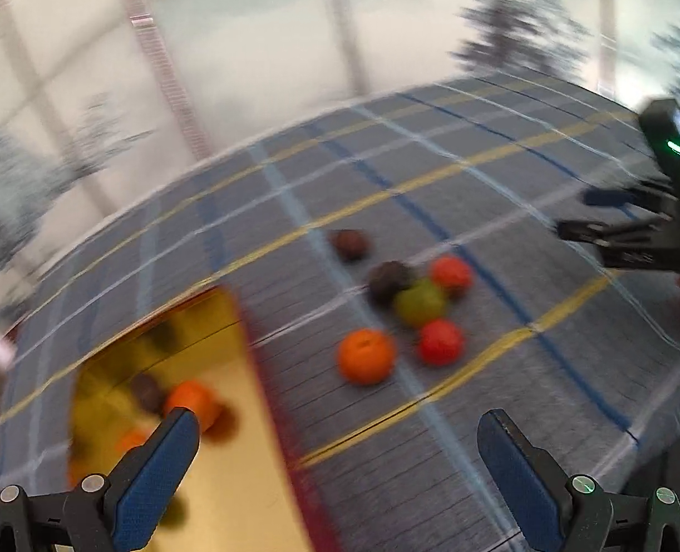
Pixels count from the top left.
**Question:** Range to pixel (158, 372)?
a: 0.27 m
b: 0.48 m
**Answer:** a

**Question:** Work out which of pixel (380, 129) and pixel (616, 369) is closer to the camera.
a: pixel (616, 369)
b: pixel (380, 129)
**Answer:** a

**Question:** Depth to pixel (161, 74), please.
a: 0.20 m
b: 0.71 m
c: 0.37 m
d: 0.10 m
**Answer:** b

**Question:** Compared to pixel (297, 348), how much farther from the lens is pixel (169, 64)?
a: 0.76 m
b: 0.43 m
c: 0.24 m
**Answer:** b

**Question:** Is pixel (397, 119) less than 1 m from the camera?
a: No
b: Yes
**Answer:** b

